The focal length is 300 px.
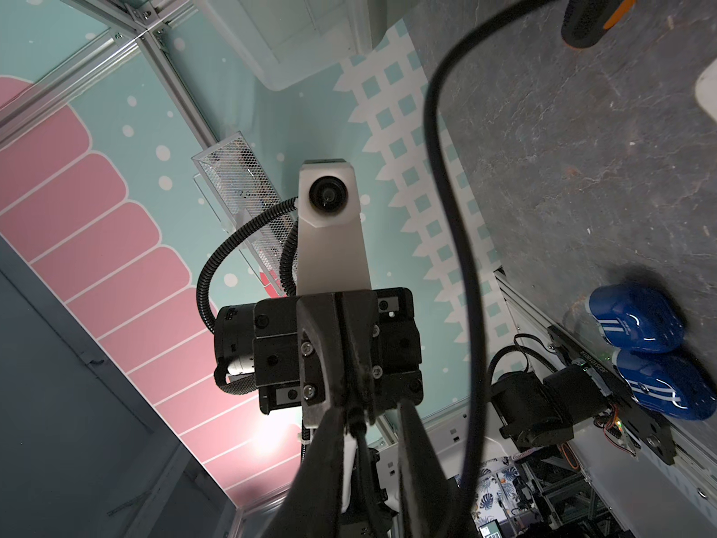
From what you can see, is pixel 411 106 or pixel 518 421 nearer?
pixel 518 421

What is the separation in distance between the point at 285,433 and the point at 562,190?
857mm

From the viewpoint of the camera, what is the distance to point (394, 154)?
0.624 m

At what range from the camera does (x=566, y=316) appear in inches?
16.89

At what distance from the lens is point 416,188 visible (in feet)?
2.115

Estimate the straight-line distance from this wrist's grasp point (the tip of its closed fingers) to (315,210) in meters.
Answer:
0.116

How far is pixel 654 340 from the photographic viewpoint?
23.1cm

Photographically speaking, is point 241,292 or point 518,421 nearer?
point 518,421

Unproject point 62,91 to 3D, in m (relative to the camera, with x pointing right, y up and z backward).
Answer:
(-0.560, 0.313, -0.578)

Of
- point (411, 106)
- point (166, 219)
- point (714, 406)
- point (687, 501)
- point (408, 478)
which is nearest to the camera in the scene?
point (408, 478)

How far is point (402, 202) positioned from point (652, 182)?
18.79 inches

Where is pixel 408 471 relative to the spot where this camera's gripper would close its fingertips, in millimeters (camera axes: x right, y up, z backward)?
(8, 5, 27)

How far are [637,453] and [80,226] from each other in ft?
3.588

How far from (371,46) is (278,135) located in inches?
15.29

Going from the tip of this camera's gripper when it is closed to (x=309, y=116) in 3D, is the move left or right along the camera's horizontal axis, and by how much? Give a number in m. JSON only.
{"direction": "left", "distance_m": 0.102}

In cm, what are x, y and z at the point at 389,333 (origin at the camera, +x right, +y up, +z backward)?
(2.1, -3.9, -19.9)

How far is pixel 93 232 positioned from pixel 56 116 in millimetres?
221

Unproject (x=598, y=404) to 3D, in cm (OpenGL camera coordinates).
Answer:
(31.3, -16.4, -38.6)

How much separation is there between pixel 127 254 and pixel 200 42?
1.485 feet

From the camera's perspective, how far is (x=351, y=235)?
0.621 ft

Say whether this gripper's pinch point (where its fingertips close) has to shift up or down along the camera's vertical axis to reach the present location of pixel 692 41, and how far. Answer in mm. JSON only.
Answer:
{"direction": "up", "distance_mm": 152}

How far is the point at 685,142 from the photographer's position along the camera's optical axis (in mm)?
163

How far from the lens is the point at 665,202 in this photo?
7.58 inches

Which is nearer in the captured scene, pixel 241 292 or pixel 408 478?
pixel 408 478

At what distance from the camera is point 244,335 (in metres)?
0.256

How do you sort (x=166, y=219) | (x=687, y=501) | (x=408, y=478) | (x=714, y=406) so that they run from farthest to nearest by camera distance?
(x=166, y=219) → (x=687, y=501) → (x=714, y=406) → (x=408, y=478)

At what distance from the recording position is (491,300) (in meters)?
0.720
